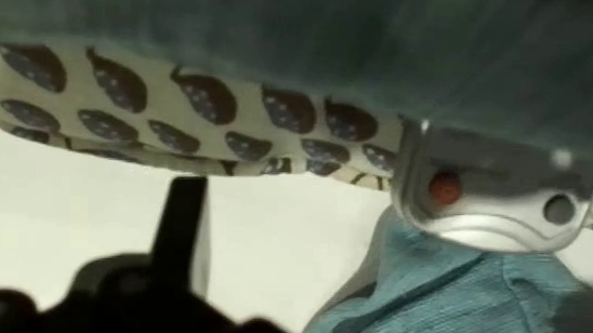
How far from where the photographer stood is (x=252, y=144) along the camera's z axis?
21.7 centimetres

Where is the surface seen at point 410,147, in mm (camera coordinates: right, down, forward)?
(26, -5, 186)

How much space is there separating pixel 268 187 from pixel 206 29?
25.5 centimetres

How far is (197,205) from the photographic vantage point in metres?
0.14

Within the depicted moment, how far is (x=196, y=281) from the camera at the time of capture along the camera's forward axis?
138mm

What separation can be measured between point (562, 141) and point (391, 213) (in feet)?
0.84

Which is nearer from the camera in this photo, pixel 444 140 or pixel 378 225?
pixel 444 140

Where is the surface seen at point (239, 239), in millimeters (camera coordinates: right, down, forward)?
(-25, 32, 351)

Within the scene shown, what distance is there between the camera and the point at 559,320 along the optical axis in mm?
361

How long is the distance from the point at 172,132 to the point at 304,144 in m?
0.04

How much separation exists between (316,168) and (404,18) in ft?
0.51

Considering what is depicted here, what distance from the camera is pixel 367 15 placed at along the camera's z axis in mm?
84

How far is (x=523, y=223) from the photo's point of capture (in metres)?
0.19

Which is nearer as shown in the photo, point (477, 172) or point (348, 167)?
point (477, 172)

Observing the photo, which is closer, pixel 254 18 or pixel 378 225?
pixel 254 18

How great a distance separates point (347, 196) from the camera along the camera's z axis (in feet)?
1.16

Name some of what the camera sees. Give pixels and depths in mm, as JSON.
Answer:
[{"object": "remote", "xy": [497, 192], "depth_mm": 184}]

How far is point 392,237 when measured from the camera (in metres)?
0.35
